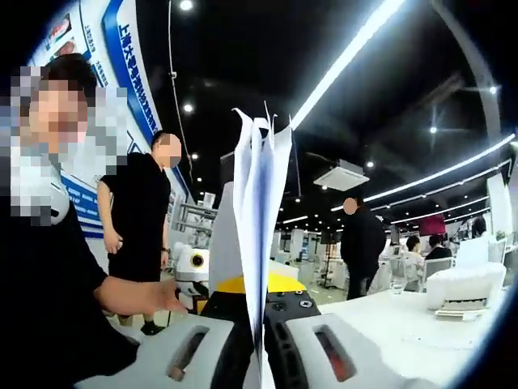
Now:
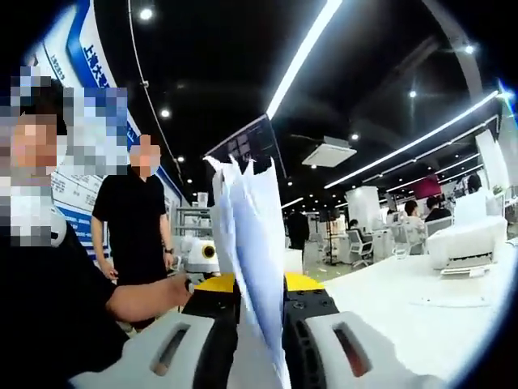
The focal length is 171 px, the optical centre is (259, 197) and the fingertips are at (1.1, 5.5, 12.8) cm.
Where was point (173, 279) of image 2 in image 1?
[163, 283]
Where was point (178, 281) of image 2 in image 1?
[168, 285]
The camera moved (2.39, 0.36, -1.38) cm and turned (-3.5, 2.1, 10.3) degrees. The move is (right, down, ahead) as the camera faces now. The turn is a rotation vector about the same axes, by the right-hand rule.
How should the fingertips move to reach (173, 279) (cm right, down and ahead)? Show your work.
Same point in image 1: (163, 283)
Lens distortion: too large to triangulate
Depth ≈ 27.5 cm
Right of the camera ≈ -16.7 cm
Down from the camera ≈ 16.2 cm
From the fingertips = (right, down, depth) - fingertips = (-16.7, 16.2, 27.5) - (1.1, 5.5, 12.8) = (-17.8, 10.7, 14.7) cm
Would the fingertips close on that exact spot? no
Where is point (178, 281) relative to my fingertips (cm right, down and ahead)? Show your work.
Same point in image 1: (168, 285)
Lens distortion: too large to triangulate
Depth ≈ 26.9 cm
Right of the camera ≈ -15.3 cm
Down from the camera ≈ 16.0 cm
From the fingertips = (right, down, depth) - fingertips = (-15.3, 16.0, 26.9) - (1.1, 5.5, 12.8) = (-16.4, 10.5, 14.1) cm
Would the fingertips close on that exact spot? no
